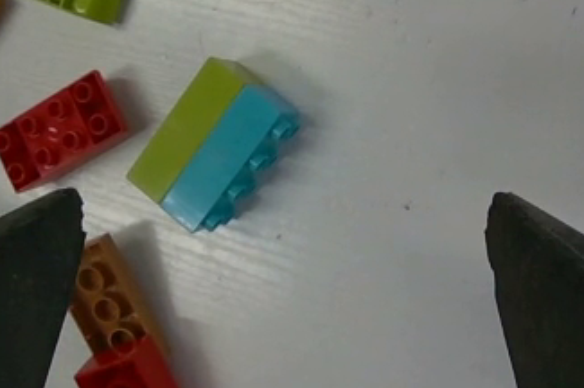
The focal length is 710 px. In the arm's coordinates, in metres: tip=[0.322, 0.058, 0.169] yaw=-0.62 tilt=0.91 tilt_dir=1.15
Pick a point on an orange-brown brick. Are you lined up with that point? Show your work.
Orange-brown brick: at (110, 313)
Spot straight below the gripper: (390, 166)
Error right in the image ≈ -0.126 m
Error up in the image ≈ -0.069 m
Image right, in the arm's axes = (cos(yaw), sin(yaw)) = (cos(-0.62), sin(-0.62)) = (0.814, -0.581)
Image up, in the arm's axes = (-sin(yaw), cos(yaw)) = (0.581, 0.814)
Move = error right × image right + error up × image up = -0.126 × (0.814, -0.581) + (-0.069) × (0.581, 0.814) = (-0.143, 0.017) m
Goal = tip + move = (0.322, 0.058) + (-0.143, 0.017) = (0.179, 0.075) m
Length of the move = √((-0.143)² + 0.017²) = 0.144 m
Lined up (within 0.02 m)? 0.144 ≥ 0.02, so no
